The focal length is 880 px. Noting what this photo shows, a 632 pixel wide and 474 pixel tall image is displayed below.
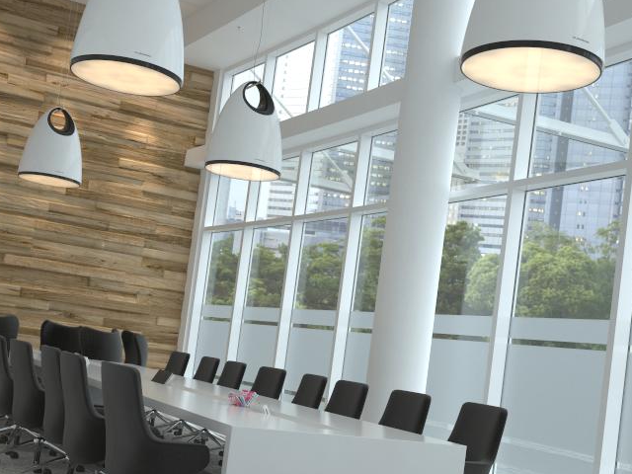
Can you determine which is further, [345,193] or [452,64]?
[345,193]

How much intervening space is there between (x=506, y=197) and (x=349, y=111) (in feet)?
9.82

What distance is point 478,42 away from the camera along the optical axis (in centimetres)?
545

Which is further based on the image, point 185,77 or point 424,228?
point 185,77

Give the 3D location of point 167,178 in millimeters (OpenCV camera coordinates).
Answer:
(-2714, -1066, 16003)

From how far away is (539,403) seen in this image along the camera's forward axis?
8487 mm

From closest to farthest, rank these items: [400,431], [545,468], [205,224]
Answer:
[400,431] → [545,468] → [205,224]

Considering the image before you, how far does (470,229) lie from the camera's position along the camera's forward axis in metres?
9.97

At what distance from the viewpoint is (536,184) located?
29.2 feet

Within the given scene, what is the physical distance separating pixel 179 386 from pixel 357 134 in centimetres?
575

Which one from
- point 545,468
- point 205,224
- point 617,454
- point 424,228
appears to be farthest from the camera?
point 205,224

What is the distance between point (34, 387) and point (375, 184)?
6.51 m

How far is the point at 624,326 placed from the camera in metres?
7.66

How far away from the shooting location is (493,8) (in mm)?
5436

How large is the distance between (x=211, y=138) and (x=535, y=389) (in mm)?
4386

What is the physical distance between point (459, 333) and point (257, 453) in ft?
18.7

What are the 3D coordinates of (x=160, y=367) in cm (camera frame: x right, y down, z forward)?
(-283, 238, 1570)

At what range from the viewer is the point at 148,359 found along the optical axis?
15.6 metres

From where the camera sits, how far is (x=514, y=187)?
9.18 m

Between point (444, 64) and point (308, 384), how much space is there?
4.01m

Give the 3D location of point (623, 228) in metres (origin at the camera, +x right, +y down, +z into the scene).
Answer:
(2.67, -0.06, 7.77)

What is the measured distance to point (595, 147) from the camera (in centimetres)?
850

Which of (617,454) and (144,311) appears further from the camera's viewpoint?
(144,311)
